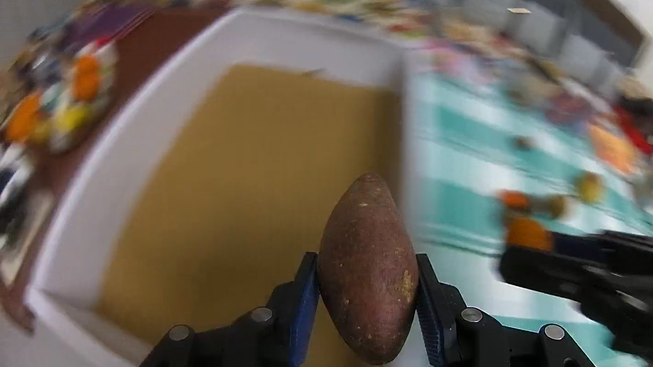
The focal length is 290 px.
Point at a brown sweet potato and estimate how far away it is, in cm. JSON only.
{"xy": [366, 264], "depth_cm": 10.1}
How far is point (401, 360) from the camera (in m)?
0.164
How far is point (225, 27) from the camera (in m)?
0.345
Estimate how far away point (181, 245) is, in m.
0.254
